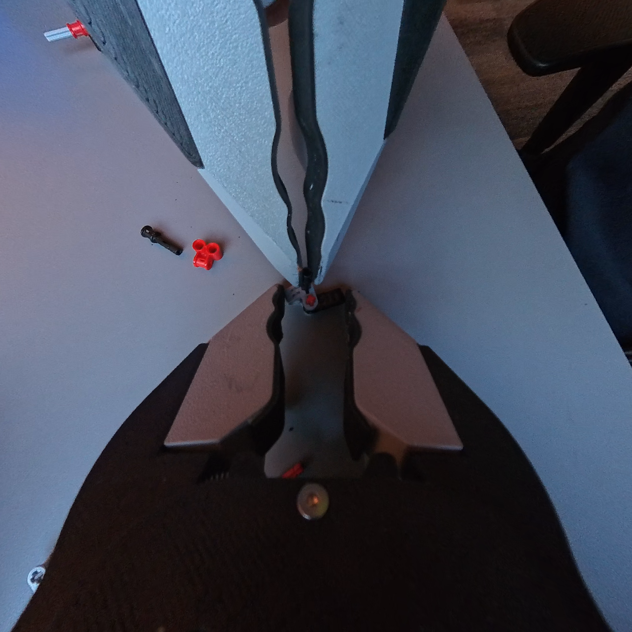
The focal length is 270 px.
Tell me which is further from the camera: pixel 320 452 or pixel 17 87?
pixel 17 87

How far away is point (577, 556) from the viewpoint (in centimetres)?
12.8

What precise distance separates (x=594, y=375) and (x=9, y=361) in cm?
31.9

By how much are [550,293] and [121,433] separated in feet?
0.71

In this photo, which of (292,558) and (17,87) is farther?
(17,87)

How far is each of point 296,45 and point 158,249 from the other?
0.422 ft

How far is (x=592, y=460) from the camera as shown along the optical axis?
0.454 feet

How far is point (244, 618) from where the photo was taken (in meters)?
0.04

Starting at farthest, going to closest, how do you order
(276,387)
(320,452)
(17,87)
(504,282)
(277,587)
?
(17,87) → (504,282) → (320,452) → (276,387) → (277,587)

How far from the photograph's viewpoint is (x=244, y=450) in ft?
0.22

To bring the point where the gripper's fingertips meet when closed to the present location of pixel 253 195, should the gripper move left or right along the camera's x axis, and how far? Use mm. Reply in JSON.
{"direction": "left", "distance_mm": 21}

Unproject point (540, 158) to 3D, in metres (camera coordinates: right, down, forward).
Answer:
(0.227, -0.159, 0.267)

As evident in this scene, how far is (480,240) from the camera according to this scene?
167mm

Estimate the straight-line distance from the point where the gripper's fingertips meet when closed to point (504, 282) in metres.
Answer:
0.12

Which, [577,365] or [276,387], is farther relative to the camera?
[577,365]

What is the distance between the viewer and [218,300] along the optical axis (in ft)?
0.50

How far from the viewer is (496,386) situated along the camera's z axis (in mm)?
146

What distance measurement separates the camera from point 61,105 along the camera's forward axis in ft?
0.59

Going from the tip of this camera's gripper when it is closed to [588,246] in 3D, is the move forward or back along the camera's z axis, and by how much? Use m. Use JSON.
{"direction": "forward", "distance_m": 0.026}

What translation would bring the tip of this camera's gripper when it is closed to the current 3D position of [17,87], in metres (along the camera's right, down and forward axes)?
(-0.204, -0.141, 0.029)

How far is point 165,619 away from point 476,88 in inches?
11.83

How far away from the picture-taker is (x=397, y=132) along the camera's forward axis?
0.606ft

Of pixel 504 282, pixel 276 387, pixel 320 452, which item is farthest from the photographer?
pixel 504 282

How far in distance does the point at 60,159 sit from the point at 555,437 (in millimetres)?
335

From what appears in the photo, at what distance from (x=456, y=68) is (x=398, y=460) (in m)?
0.28

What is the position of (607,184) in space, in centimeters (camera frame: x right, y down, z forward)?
(19.1, -8.6, 17.4)

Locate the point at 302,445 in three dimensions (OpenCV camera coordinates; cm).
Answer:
(-0.7, 6.6, 13.6)
